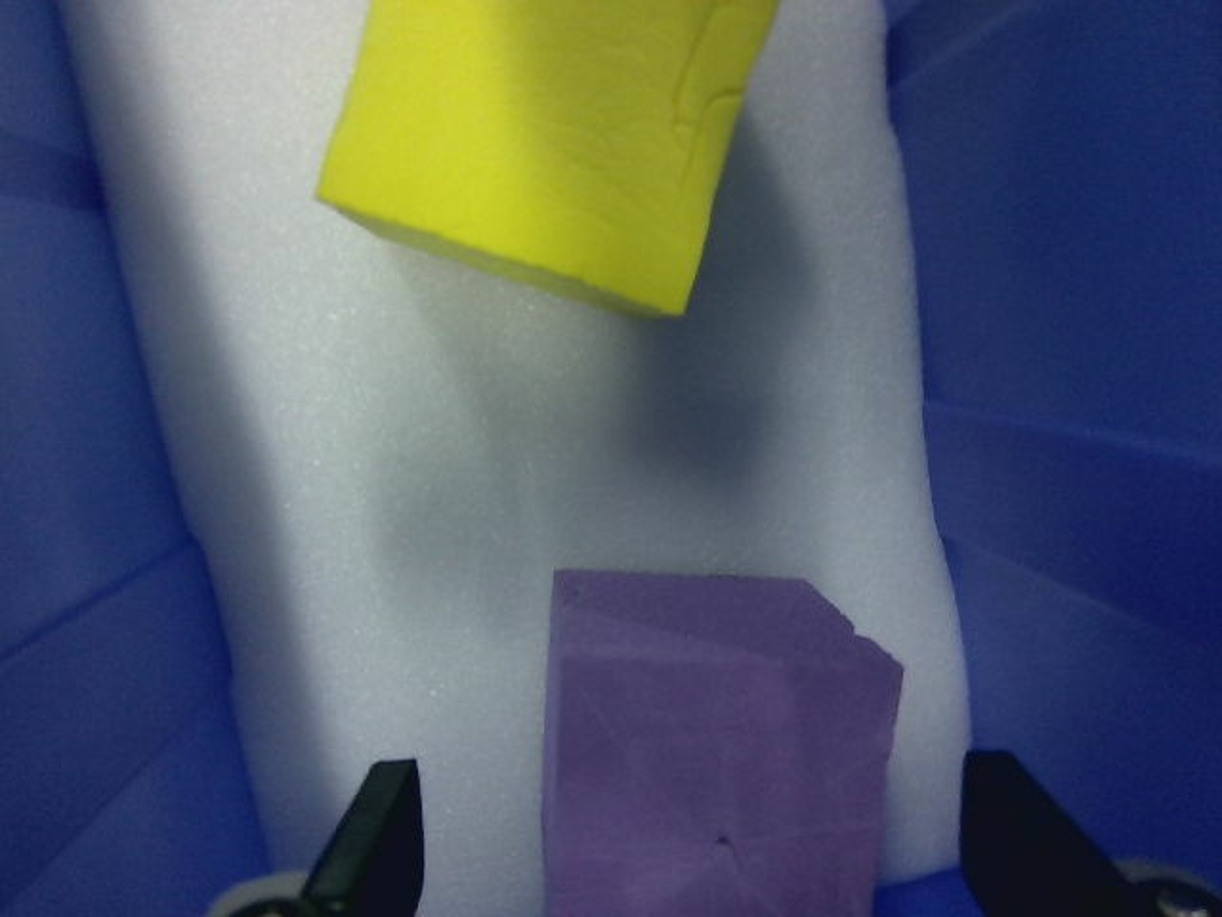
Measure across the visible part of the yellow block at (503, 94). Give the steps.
True size ≈ 5.6 cm
Edges: (359, 50), (724, 162)
Size in pixels = sqrt((724 - 359)^2 + (162 - 50)^2) = 382 px
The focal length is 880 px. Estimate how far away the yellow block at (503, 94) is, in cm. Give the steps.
Depth = focal length * true size / size in pixels = 880 * 5.6 / 382 = 12.9 cm
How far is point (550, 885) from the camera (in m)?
0.153
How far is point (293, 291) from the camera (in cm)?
19.3
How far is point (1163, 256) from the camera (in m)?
0.129
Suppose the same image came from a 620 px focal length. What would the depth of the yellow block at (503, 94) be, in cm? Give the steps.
Depth = focal length * true size / size in pixels = 620 * 5.6 / 382 = 9.1 cm
